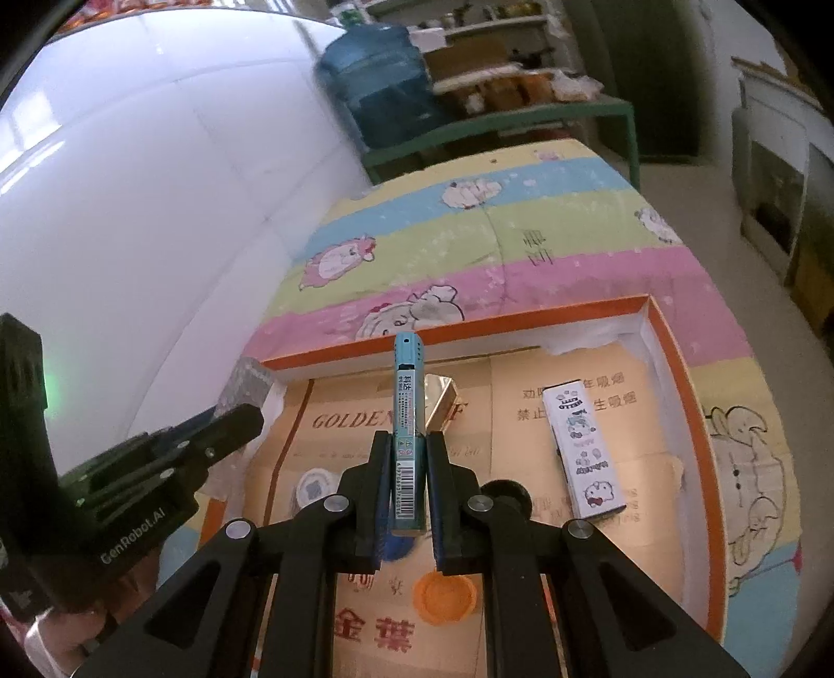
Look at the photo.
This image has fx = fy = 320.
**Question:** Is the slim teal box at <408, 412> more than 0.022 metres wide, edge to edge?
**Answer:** No

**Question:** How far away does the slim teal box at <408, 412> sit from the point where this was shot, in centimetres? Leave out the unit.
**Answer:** 11.7

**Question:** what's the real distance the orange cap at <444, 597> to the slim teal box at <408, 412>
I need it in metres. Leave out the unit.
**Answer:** 0.096

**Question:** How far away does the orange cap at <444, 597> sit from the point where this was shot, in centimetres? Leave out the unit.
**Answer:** 12.2

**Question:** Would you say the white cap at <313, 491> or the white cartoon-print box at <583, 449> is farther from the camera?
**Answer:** white cap

